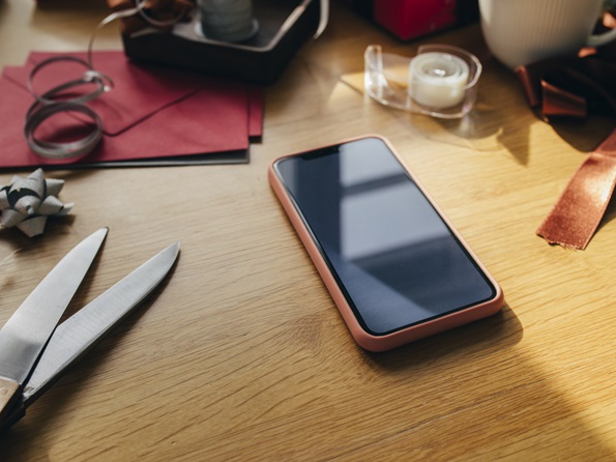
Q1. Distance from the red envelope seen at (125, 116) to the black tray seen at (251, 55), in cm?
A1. roughly 8.5 centimeters

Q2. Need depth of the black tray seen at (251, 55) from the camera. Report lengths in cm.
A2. roughly 61.4 centimeters

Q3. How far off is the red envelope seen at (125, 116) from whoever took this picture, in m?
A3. roughly 0.597 meters

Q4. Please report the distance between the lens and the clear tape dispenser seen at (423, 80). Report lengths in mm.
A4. roughly 603 millimeters

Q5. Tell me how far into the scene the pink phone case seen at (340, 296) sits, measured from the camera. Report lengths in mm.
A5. roughly 490 millimeters

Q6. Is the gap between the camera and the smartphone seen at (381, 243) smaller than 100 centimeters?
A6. yes

